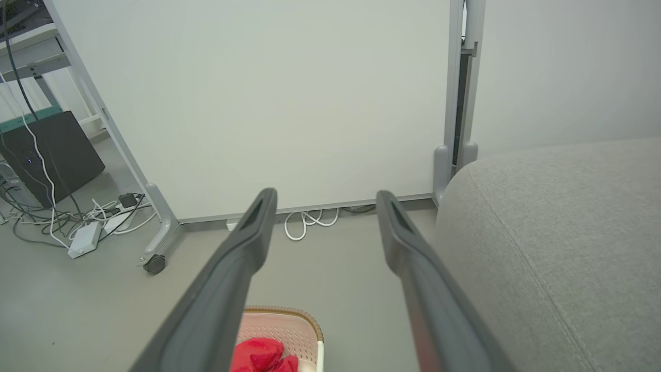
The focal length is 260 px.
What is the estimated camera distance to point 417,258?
7.2 cm

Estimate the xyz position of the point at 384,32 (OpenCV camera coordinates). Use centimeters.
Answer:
(13.1, -36.0, 58.9)

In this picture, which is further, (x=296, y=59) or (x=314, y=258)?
(x=314, y=258)

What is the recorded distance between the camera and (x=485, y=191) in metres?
0.374

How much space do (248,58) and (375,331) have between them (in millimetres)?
724

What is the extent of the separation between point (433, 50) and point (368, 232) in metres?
0.548

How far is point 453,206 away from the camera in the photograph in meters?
0.428

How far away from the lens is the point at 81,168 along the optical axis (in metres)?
1.669

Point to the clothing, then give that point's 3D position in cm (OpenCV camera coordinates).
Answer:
(261,354), at (-12.5, 31.1, 45.4)

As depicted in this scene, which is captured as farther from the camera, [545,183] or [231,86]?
[231,86]

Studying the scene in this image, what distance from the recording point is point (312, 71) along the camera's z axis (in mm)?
643

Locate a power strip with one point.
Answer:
(85, 238)

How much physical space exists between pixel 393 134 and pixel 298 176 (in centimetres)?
31.8

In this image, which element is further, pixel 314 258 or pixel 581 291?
pixel 314 258

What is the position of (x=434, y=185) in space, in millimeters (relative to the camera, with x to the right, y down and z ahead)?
(334, 2, 799)

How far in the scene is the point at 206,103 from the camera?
27.61 inches

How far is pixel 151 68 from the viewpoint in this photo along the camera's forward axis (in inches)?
25.96

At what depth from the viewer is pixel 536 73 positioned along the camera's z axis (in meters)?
0.609

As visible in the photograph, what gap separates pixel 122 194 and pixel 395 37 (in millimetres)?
1669
